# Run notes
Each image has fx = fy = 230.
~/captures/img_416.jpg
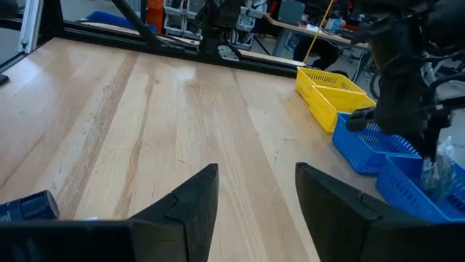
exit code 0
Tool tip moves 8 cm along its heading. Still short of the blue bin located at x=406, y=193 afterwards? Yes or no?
yes

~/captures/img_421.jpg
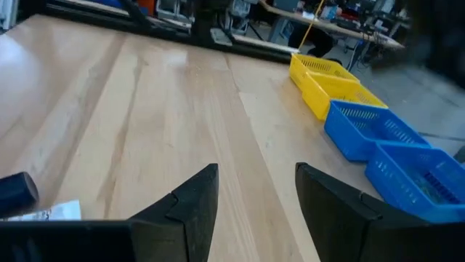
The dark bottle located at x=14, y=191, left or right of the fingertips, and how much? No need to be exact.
19 cm to the left

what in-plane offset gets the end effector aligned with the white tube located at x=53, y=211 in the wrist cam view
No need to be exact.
16 cm to the left / 8 cm down

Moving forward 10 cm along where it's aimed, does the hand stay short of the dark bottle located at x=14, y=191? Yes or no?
no

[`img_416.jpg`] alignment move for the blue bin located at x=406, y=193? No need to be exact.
23 cm to the right / 13 cm down

